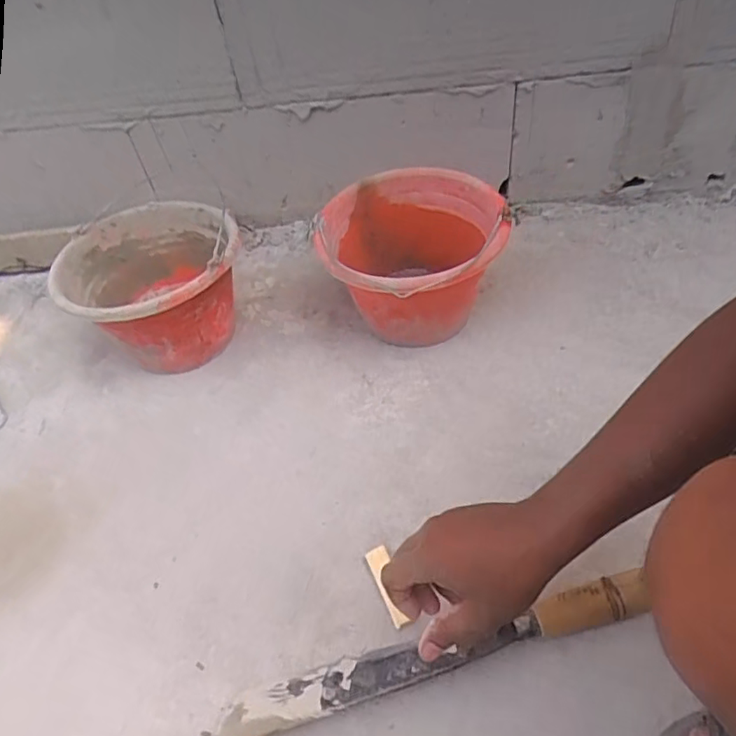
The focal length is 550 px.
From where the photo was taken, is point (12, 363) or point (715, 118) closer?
point (715, 118)

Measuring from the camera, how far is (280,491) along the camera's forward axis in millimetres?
649

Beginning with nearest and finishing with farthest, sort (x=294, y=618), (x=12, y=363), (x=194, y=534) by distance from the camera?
(x=294, y=618)
(x=194, y=534)
(x=12, y=363)

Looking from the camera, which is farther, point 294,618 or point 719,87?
point 719,87

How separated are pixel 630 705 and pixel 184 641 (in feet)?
1.360

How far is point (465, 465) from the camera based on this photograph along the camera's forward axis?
2.104 feet

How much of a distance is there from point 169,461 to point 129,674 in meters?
0.237

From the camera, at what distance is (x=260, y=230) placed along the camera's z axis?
984 mm

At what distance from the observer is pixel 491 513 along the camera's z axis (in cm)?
39.6

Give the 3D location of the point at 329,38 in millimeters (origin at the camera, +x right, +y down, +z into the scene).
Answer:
(-51, -438, 737)

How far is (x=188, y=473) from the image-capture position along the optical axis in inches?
26.45

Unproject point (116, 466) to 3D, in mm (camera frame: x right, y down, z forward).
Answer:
(-312, 122, 689)

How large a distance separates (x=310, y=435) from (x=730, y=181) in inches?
28.81

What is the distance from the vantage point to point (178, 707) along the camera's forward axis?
50.8cm

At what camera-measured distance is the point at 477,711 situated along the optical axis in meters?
0.478

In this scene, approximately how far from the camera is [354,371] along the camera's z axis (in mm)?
759

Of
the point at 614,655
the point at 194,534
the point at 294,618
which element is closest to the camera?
the point at 614,655

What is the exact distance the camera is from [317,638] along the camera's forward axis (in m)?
0.535

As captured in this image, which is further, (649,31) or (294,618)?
(649,31)

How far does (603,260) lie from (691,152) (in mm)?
199

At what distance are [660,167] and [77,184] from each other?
907 mm

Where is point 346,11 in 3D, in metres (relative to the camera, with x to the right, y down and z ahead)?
(-0.027, -0.468, 0.727)

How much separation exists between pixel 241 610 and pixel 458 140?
2.449 ft
